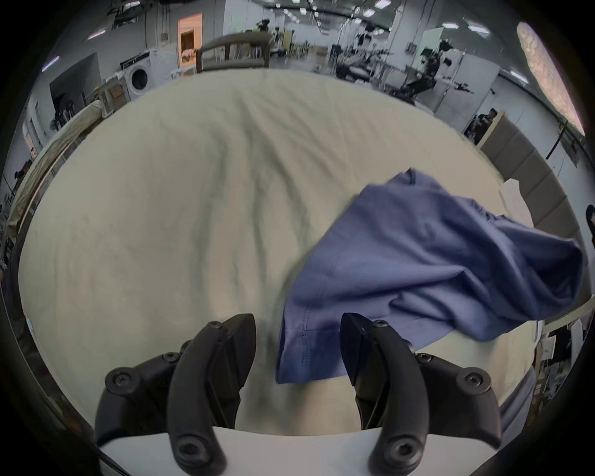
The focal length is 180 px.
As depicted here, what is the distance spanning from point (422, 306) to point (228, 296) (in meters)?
0.18

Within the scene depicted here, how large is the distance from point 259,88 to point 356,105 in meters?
0.25

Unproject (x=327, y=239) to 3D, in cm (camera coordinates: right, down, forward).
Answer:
(2.5, 0.1, 14.5)

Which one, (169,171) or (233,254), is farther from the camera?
(169,171)

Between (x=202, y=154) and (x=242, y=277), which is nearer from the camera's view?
(x=242, y=277)

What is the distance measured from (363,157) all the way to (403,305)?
19.2 centimetres

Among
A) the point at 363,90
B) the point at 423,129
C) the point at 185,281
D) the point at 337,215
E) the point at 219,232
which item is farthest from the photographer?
the point at 363,90

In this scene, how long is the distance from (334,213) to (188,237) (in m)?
0.13

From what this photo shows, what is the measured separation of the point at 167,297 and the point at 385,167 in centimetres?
28.7

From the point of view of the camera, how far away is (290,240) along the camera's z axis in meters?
0.14

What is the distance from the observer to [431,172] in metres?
0.24

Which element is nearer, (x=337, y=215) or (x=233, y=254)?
(x=233, y=254)

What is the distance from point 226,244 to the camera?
0.13 metres

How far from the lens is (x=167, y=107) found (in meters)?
0.26

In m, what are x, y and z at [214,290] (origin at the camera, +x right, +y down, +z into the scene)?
(-0.061, 0.038, 0.115)

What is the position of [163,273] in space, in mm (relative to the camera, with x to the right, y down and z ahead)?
(-106, 28, 112)

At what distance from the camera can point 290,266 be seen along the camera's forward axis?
0.13 m

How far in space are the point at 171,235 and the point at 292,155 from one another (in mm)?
154

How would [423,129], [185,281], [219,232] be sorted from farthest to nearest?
[423,129] > [219,232] > [185,281]

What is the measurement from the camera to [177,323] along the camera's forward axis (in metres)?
0.10

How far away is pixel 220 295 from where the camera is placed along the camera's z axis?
115 mm

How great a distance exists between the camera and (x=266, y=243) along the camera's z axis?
0.14m

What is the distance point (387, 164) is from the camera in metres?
0.22
